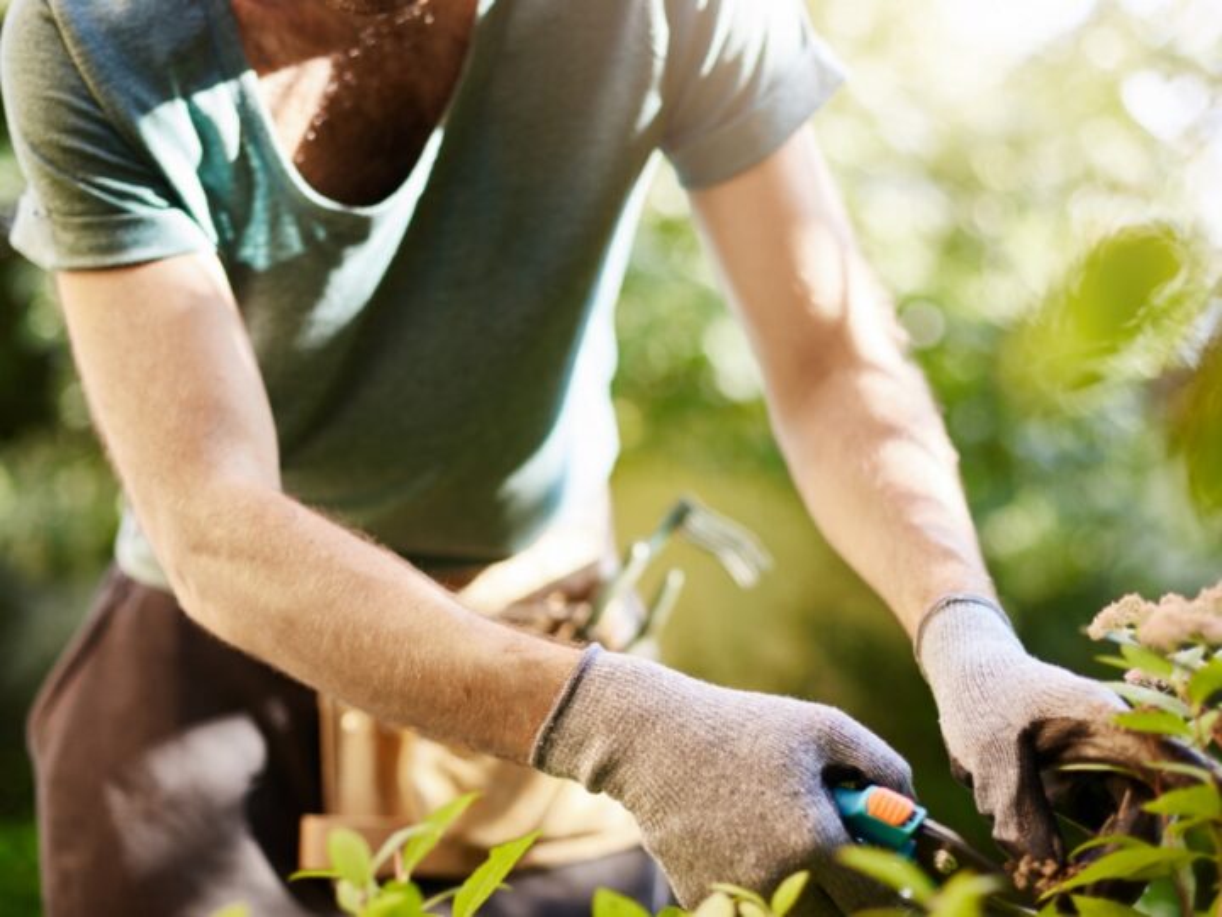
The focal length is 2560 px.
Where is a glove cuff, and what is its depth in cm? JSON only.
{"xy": [560, 707], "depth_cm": 145.7}
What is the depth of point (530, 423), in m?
1.994
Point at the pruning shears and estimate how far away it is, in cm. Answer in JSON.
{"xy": [919, 839], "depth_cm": 139.0}
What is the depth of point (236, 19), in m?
1.760
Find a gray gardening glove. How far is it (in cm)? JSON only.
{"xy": [718, 775], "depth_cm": 140.8}
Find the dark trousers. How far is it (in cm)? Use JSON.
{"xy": [202, 780], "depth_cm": 201.1}
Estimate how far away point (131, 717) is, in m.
2.036
